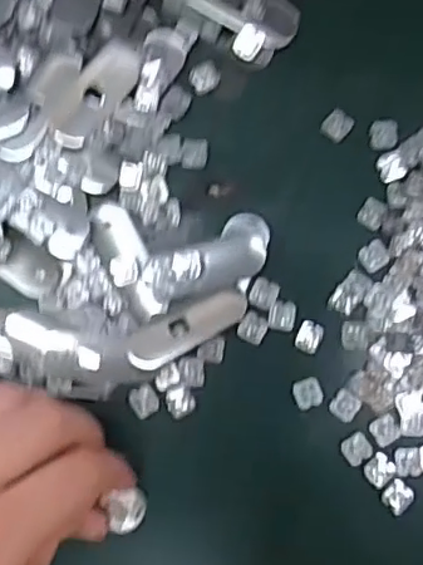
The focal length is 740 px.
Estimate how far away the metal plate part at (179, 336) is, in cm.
29.3
